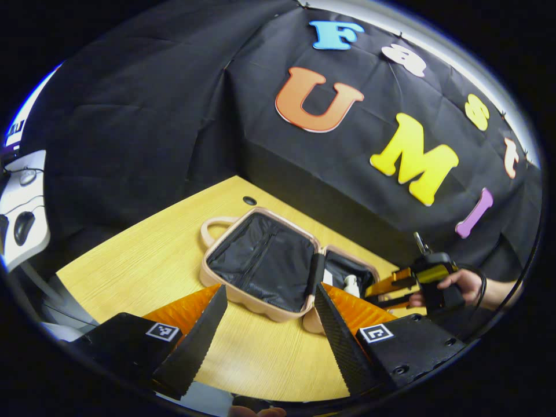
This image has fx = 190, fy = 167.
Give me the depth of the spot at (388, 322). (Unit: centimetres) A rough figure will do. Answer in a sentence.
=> The spot at (388, 322) lies at roughly 7 cm from the camera.
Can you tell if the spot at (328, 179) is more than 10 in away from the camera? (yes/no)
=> yes
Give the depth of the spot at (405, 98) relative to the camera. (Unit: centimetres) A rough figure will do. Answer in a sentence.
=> The spot at (405, 98) appears at a camera distance of 45 cm.
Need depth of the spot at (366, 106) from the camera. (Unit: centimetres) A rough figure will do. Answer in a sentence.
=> The spot at (366, 106) sits 53 cm from the camera.
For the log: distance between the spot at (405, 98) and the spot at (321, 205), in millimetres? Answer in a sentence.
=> Between the spot at (405, 98) and the spot at (321, 205), the distance is 639 mm.
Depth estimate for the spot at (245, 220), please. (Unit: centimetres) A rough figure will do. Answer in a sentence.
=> Along the camera's viewing axis, the spot at (245, 220) is 47 cm out.
